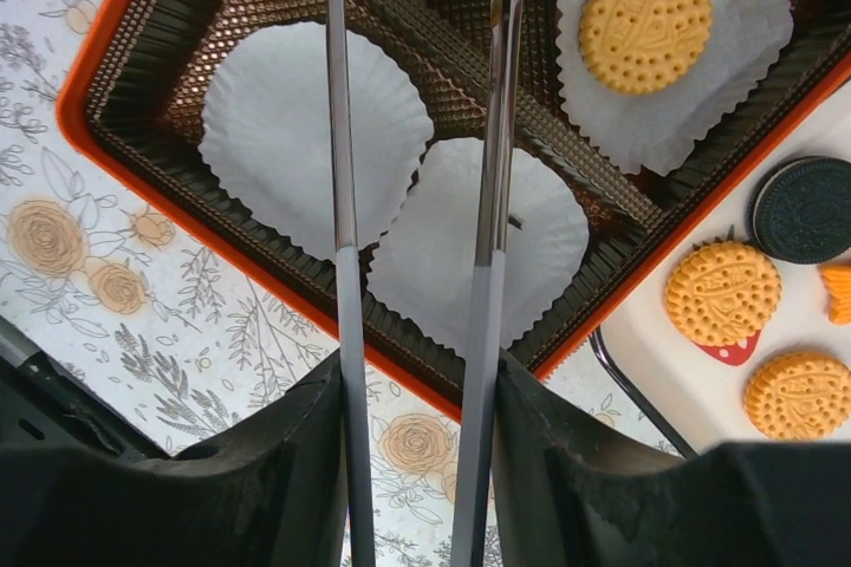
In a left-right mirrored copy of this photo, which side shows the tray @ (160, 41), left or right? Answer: right
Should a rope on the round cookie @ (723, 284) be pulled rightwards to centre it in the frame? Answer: no
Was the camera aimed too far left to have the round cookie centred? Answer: yes
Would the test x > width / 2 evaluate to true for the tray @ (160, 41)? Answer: no
